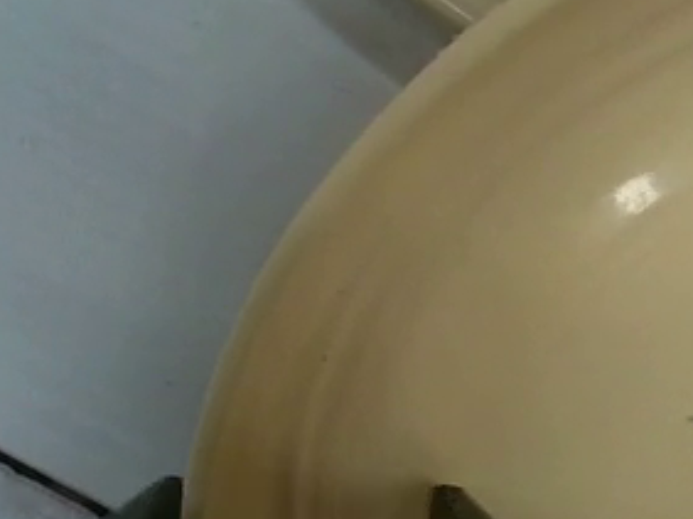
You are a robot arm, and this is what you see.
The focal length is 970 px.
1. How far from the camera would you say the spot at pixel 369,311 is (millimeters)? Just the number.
130
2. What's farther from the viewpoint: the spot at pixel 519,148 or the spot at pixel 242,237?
spot at pixel 242,237
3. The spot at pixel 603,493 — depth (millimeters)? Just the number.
148
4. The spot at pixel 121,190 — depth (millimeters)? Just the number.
151
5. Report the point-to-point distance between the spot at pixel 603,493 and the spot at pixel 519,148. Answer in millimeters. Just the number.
59
